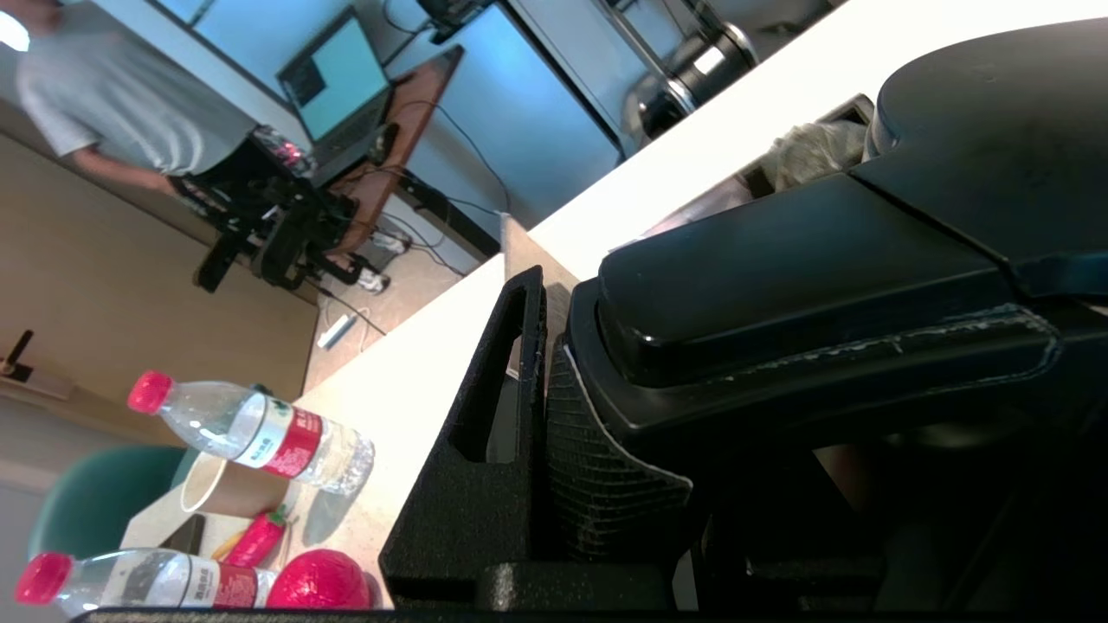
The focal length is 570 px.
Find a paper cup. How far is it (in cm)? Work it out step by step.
Pixel: (232, 490)
Opposite edges: (185, 479), (277, 507)
Apparent span = sqrt((277 - 185)**2 + (507 - 479)**2) = 96 px
True span ~ 10.3 cm
Depth = focal length * true span / apparent span = 570 * 10.3 / 96 = 61.2 cm
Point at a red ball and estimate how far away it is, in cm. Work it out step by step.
Pixel: (321, 581)
Opposite edges: (275, 579), (365, 579)
Apparent span = 365 - 275 = 90 px
True span ~ 6.8 cm
Depth = focal length * true span / apparent span = 570 * 6.8 / 90 = 43.1 cm
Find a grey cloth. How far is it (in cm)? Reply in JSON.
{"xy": [109, 96], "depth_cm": 151.8}
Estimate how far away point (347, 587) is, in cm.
43.7
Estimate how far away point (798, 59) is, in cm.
46.3
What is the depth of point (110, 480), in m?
1.441
